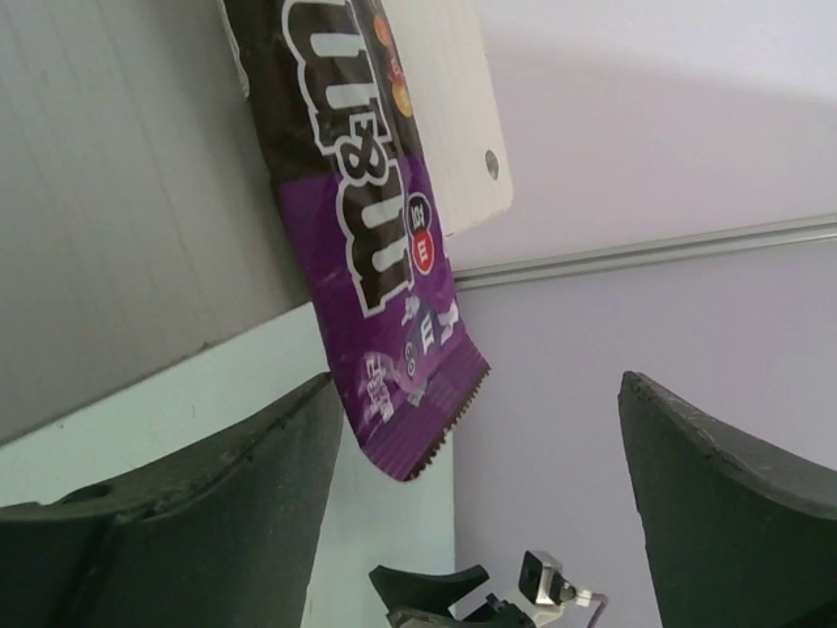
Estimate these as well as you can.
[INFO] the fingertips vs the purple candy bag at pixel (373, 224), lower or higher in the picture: Lower.
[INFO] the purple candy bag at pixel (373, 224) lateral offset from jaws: Left by 2 cm.
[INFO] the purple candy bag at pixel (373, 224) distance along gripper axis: 1 cm.
